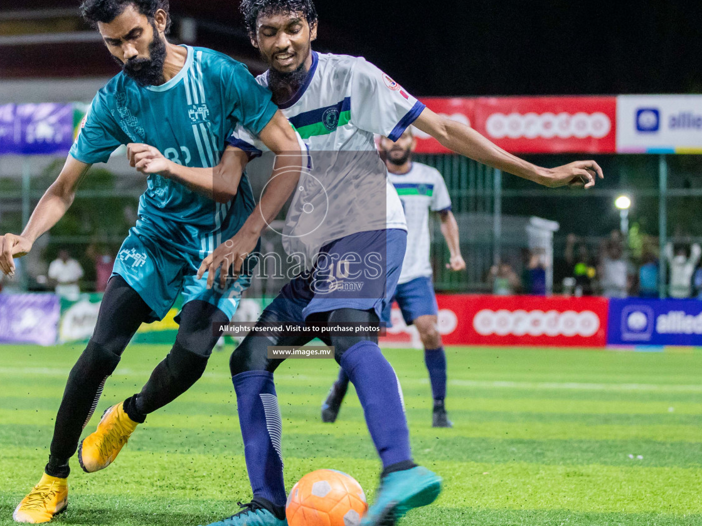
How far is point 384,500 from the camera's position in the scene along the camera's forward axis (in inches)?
128

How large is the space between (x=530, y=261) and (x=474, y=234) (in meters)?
1.19

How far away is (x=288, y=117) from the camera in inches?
155

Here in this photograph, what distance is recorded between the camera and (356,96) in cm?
390

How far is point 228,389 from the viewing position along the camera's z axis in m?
10.5

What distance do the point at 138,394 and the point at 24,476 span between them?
1540mm

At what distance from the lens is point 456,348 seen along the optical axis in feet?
57.8

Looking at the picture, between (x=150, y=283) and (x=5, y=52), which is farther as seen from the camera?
(x=5, y=52)

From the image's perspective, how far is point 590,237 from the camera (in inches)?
741

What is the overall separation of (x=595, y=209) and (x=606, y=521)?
16.5 meters

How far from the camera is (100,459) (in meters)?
4.12

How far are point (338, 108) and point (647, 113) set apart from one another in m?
15.2

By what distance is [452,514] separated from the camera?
4425 millimetres

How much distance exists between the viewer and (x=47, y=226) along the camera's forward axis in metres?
4.08

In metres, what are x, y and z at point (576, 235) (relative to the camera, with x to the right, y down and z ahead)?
(4.19, -0.51, 18.80)

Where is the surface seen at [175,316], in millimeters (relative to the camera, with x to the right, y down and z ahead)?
(-724, 221, 4107)

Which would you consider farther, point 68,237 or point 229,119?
point 68,237

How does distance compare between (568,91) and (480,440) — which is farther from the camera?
(568,91)

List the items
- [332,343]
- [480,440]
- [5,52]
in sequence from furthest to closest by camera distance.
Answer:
1. [5,52]
2. [480,440]
3. [332,343]

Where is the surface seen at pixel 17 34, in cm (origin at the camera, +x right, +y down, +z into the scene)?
(-1303, -894, 3833)

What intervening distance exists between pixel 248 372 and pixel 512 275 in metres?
15.1

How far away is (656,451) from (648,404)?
324 centimetres

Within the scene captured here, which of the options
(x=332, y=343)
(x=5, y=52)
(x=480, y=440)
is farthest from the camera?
(x=5, y=52)
